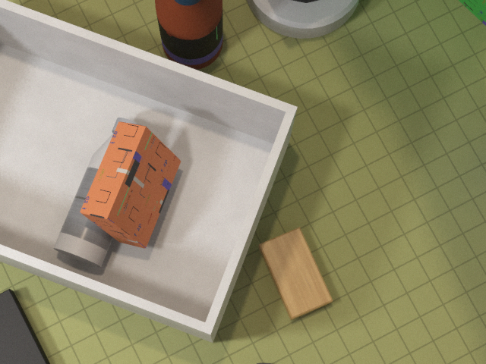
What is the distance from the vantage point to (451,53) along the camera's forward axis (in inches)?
38.93

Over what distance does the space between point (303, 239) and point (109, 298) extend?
188mm

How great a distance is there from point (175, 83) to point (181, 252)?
0.159 metres

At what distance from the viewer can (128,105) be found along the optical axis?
97.0 cm

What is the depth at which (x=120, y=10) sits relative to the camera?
0.993 m

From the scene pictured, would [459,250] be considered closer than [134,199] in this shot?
No

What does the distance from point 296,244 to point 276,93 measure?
0.150 m

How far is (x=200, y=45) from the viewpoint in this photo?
917 mm

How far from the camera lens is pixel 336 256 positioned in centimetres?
94.7

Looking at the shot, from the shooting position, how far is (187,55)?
0.941 meters

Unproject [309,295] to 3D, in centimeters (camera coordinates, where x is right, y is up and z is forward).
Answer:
(5.9, -10.1, 91.8)

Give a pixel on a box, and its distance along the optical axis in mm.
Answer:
(131, 185), 873 mm

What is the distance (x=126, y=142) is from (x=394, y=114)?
0.264 metres

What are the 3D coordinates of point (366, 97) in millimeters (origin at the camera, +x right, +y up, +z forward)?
(117, 81, 979)

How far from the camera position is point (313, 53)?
0.987 m

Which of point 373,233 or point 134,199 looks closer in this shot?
point 134,199

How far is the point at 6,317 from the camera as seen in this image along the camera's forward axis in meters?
0.910
